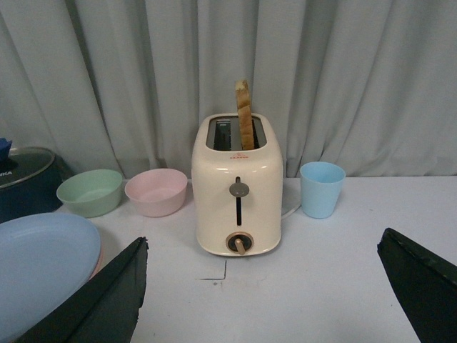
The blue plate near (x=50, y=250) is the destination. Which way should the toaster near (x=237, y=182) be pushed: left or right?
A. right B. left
B.
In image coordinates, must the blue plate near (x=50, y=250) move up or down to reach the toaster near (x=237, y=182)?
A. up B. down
A.
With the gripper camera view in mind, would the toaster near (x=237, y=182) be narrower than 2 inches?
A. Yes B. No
B.
